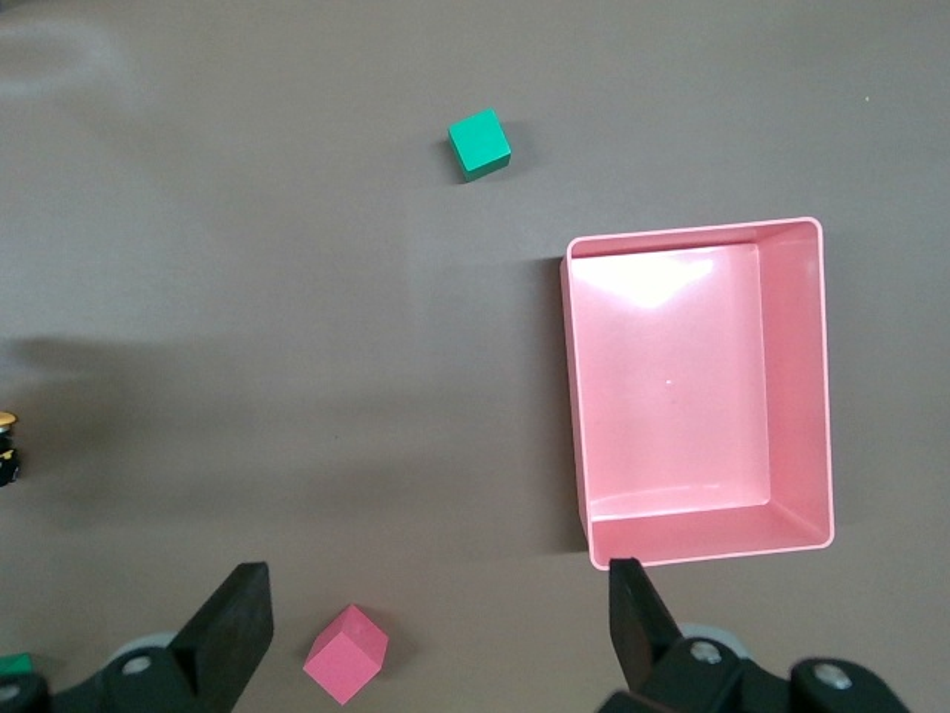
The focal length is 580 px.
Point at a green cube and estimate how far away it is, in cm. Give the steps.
Position in the image: (483, 152)
Edges: (469, 118), (490, 171)
Span in pixels = √((490 − 469)² + (171 − 118)²) = 57 px
Actual span ≈ 5.6 cm
Distance = focal length × actual span ÷ span in pixels = 580 × 5.6 ÷ 57 = 57.0 cm
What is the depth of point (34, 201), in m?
0.610
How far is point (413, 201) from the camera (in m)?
0.617
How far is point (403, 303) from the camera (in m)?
0.628
